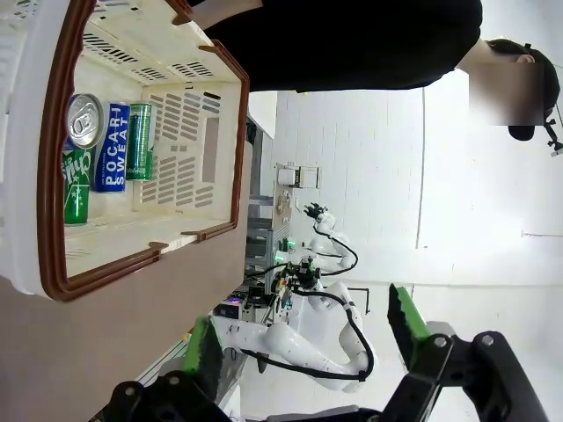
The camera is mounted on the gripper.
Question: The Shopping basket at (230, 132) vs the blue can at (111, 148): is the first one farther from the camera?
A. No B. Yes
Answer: B

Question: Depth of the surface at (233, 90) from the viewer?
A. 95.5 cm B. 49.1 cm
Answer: B

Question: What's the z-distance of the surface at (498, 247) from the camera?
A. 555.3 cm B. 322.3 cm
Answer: B

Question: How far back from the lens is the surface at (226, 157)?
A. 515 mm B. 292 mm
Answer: A

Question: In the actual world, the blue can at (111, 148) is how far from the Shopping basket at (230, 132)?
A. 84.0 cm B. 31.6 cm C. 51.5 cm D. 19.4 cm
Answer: D

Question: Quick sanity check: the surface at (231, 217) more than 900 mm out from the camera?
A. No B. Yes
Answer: A

